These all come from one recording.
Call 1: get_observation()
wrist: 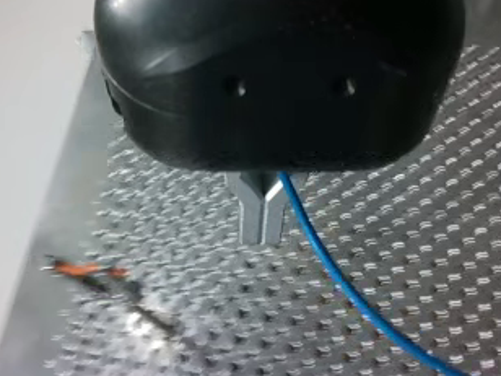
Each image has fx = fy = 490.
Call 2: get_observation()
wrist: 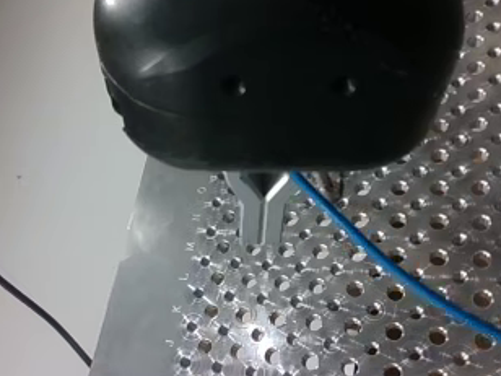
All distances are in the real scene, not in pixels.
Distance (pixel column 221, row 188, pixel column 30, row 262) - 254mm
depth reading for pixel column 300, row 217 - 295mm
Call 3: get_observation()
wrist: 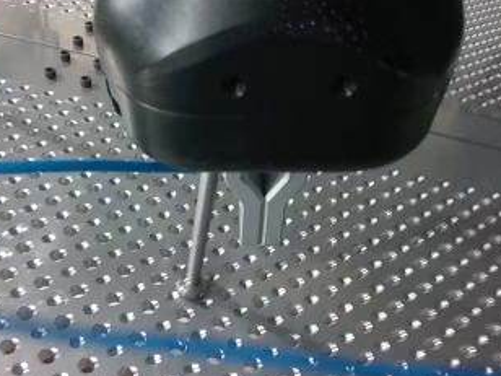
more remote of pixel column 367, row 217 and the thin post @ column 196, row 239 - pixel column 367, row 217
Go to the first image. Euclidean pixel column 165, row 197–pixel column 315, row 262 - 139mm
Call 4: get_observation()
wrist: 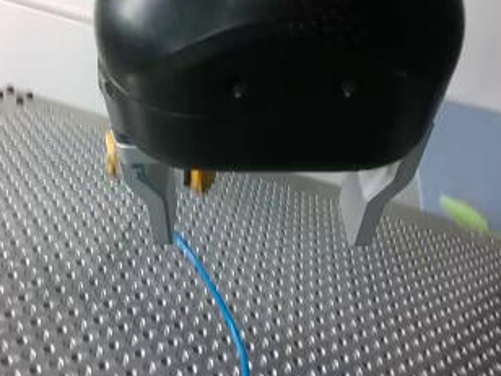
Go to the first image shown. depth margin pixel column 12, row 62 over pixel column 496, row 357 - 177mm
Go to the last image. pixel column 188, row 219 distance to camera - 546mm
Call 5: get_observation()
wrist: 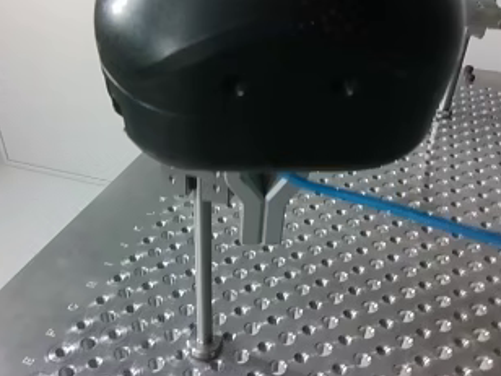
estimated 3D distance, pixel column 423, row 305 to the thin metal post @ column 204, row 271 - 147mm
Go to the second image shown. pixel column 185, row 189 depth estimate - 330mm
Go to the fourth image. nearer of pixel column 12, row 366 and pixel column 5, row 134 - pixel column 12, row 366
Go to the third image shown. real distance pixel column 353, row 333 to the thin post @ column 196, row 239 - 105mm
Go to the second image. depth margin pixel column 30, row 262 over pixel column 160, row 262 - 157mm
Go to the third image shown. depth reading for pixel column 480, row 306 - 310mm
